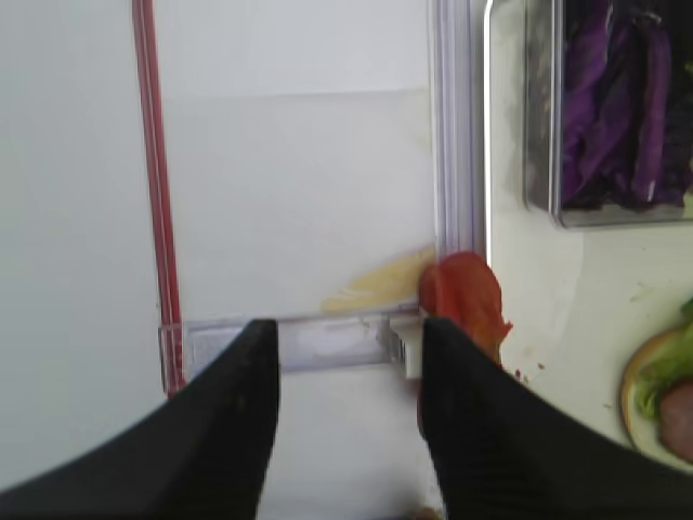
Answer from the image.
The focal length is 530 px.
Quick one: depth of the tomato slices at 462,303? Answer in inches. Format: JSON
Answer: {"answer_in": 11.2}
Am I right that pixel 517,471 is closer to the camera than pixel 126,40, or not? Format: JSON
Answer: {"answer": true}
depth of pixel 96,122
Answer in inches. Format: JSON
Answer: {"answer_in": 11.6}
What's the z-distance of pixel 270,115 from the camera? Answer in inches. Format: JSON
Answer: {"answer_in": 11.9}
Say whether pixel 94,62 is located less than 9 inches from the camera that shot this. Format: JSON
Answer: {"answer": false}
